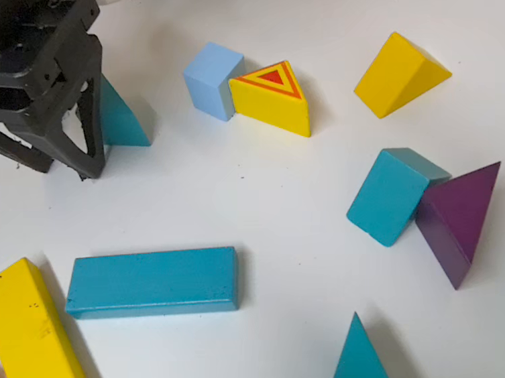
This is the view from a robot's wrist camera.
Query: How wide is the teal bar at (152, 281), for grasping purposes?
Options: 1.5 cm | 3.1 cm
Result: 3.1 cm
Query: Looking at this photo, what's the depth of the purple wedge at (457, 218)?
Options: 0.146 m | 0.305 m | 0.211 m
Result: 0.211 m
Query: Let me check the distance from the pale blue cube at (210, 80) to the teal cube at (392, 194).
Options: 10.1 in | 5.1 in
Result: 5.1 in
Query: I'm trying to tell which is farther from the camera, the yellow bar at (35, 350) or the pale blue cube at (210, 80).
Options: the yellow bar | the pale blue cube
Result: the pale blue cube
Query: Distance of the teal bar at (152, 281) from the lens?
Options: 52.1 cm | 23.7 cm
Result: 23.7 cm
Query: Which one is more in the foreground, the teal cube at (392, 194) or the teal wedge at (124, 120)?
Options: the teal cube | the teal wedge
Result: the teal cube
